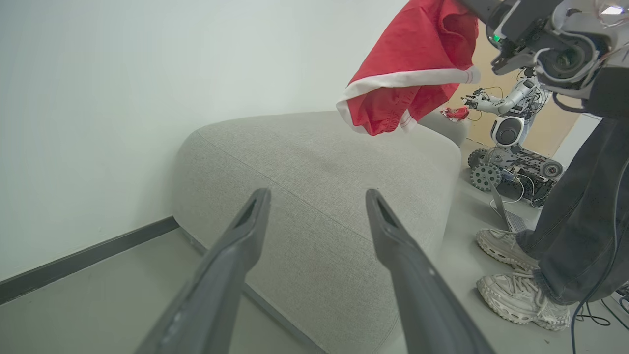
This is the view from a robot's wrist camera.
If I'm looking through this camera, how far away is the seat at (315, 162)? Answer in cm. No need to be exact. Answer in JSON.
Answer: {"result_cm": 46}
am i right that point (222, 129) is further from camera than point (477, 123)
Answer in JSON.
Answer: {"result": false}
I want to know how far point (293, 133) is from the camera. Answer in cm. No need to be exact. Answer in JSON.
Answer: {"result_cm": 55}
How far away does point (210, 146) sit from the point where this was shot? Answer in cm. No need to be exact. Answer in JSON.
Answer: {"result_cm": 47}
